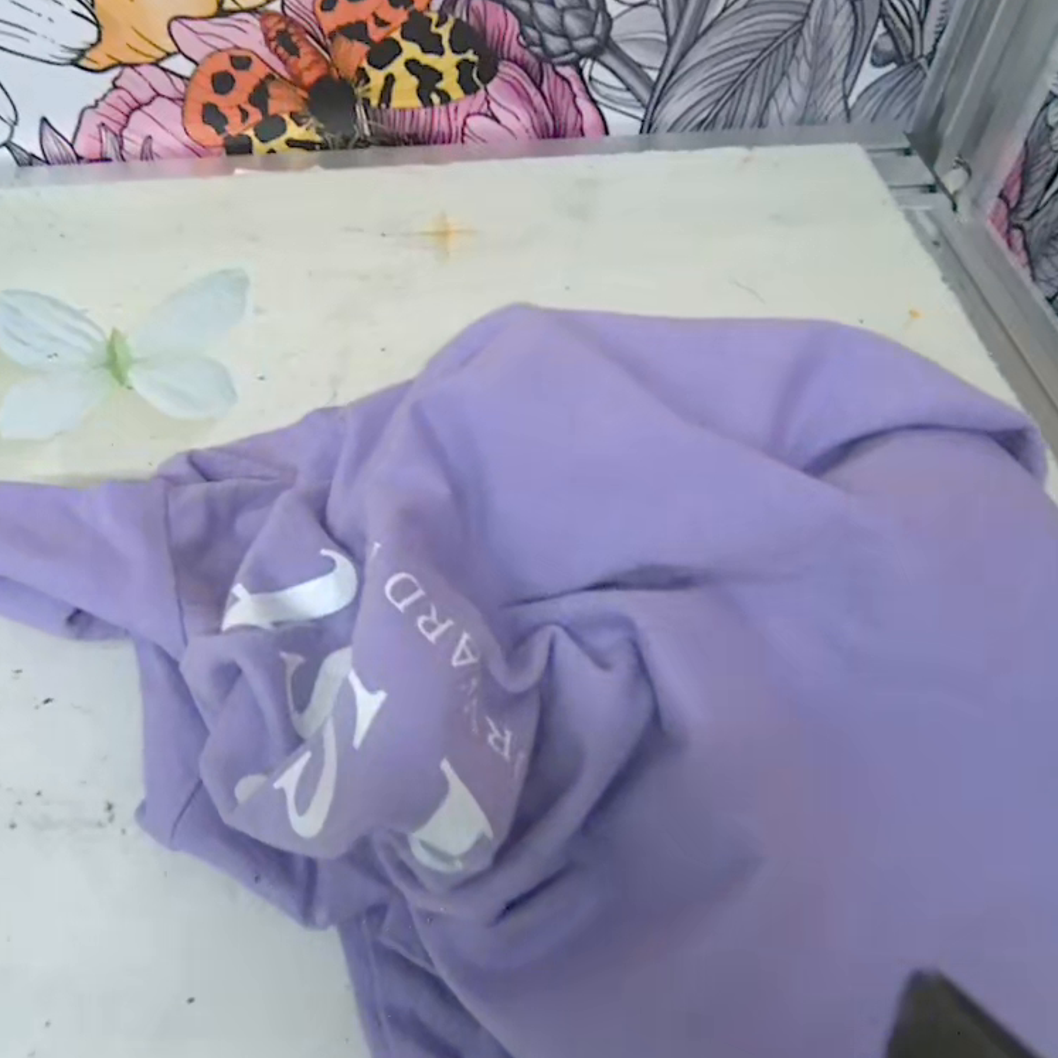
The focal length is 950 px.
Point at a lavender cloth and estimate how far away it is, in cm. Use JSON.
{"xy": [643, 670], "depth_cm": 20.6}
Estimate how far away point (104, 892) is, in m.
0.246
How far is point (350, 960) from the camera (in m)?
0.232
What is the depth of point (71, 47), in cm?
44.2
